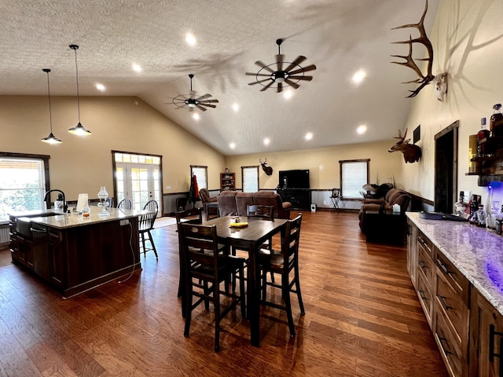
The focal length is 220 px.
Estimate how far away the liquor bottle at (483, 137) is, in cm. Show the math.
Opposite edges: (486, 117), (479, 155)
True span ≈ 32.2 cm
Span in the image = √((486 − 479)² + (155 − 117)²) = 39 px
Depth = focal length × true span / span in the image = 220 × 32.2 / 39 = 181.6 cm
